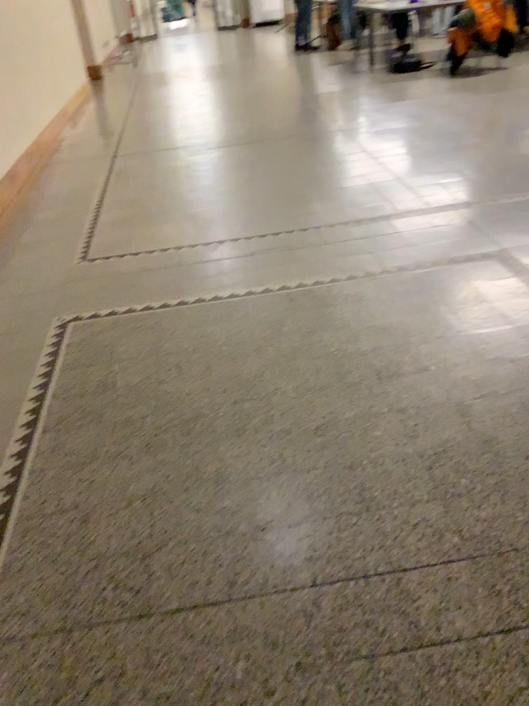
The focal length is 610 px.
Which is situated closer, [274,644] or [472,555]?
[274,644]

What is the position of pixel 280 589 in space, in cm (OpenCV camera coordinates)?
(4, 58, 149)

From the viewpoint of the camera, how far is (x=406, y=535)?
1595 millimetres

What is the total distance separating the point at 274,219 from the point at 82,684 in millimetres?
2876

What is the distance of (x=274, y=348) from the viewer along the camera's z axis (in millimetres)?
2439

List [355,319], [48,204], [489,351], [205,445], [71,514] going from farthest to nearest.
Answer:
1. [48,204]
2. [355,319]
3. [489,351]
4. [205,445]
5. [71,514]

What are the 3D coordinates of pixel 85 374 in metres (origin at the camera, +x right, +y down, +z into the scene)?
(-0.71, 0.08, 2.41)

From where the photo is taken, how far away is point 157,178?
15.4 feet

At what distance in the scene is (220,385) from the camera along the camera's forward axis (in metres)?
2.26

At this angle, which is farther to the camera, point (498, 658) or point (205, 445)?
point (205, 445)

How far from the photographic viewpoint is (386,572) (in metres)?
1.50

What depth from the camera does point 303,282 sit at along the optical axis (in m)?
2.93

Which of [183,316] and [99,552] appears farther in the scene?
[183,316]

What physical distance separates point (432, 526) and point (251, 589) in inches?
19.8

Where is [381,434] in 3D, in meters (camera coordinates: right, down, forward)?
(0.37, 0.26, 1.94)

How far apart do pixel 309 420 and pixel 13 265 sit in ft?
7.53

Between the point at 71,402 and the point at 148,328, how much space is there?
56 centimetres

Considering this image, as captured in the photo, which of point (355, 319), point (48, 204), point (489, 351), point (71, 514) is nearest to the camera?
point (71, 514)

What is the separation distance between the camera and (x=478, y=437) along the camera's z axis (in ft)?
6.17

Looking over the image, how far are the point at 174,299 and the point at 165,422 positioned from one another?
37.6 inches

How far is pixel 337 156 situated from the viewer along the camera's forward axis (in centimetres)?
476

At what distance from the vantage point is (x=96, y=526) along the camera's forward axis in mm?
1720

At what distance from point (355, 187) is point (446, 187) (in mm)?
592
